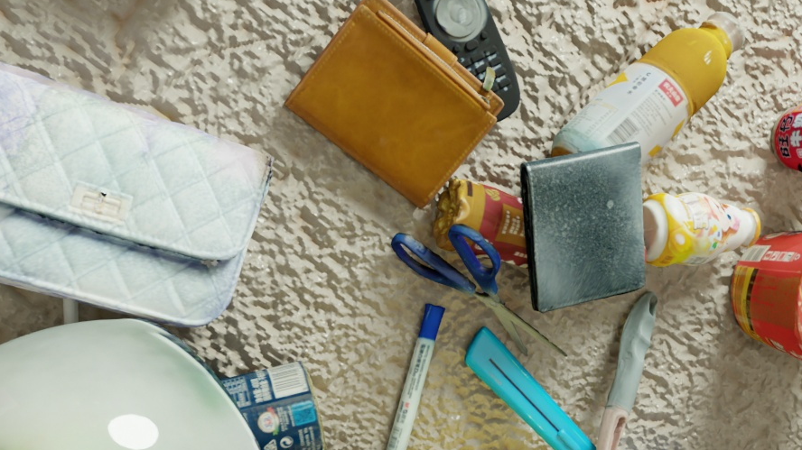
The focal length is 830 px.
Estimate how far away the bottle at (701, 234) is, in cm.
71.5
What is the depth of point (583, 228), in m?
0.625
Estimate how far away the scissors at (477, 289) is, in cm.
64.0
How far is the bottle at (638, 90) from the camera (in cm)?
68.0
